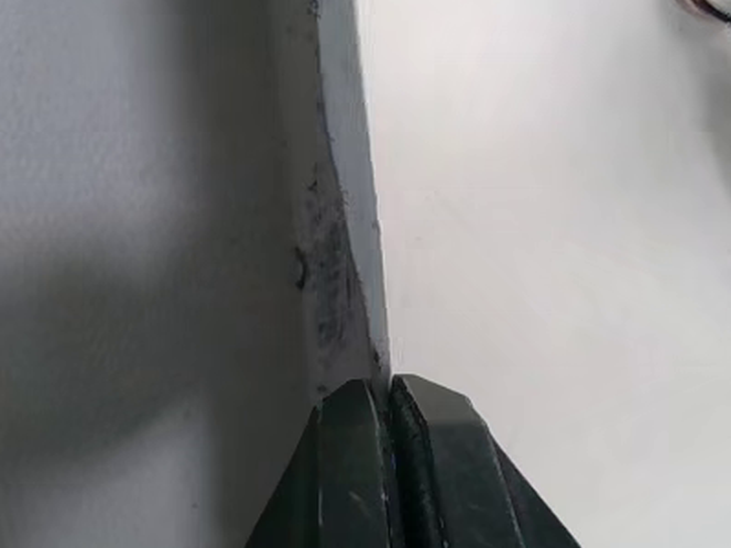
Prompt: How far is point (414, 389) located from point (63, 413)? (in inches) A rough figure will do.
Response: 2

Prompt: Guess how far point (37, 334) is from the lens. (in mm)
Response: 96

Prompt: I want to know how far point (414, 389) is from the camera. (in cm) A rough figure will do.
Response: 8

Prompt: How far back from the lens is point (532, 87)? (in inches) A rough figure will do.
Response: 6

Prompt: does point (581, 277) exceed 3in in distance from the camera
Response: Yes.

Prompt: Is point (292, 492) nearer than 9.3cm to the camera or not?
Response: Yes.

